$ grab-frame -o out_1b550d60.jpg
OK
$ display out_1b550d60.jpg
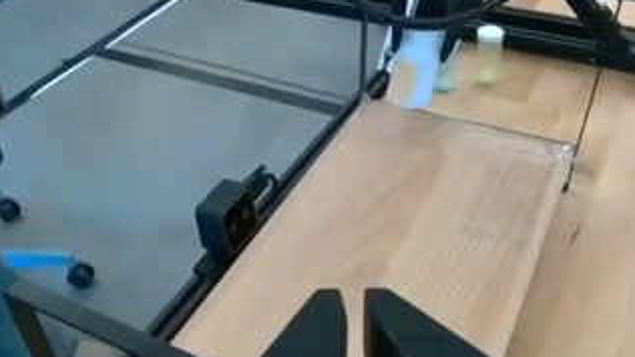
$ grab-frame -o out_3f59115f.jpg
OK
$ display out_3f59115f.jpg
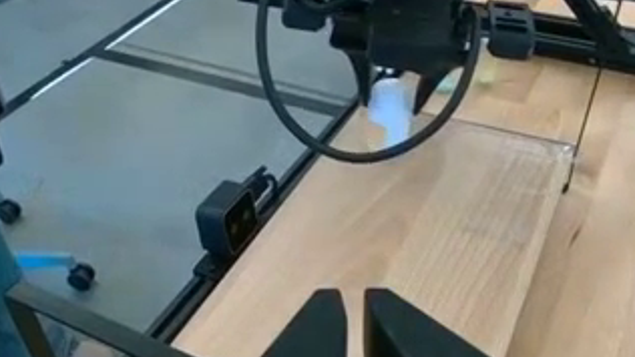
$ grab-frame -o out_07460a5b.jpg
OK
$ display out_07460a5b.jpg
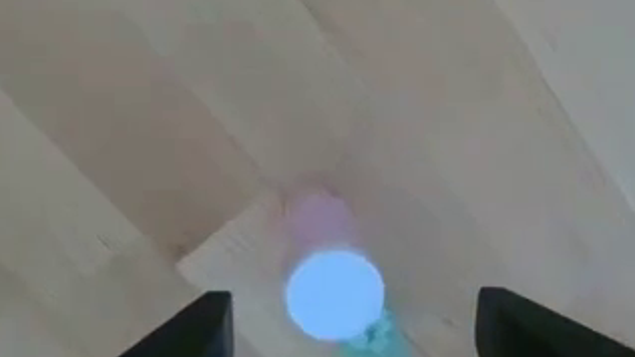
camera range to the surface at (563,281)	24.4 cm
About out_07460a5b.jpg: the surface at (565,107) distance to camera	22.4 cm
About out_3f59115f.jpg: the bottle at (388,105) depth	53.7 cm
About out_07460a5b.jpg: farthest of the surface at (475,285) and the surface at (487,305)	the surface at (475,285)
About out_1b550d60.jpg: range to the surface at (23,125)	230.6 cm
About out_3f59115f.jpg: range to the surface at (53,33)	287.7 cm
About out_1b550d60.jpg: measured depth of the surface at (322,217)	50.9 cm
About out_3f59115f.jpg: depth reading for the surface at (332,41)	48.0 cm
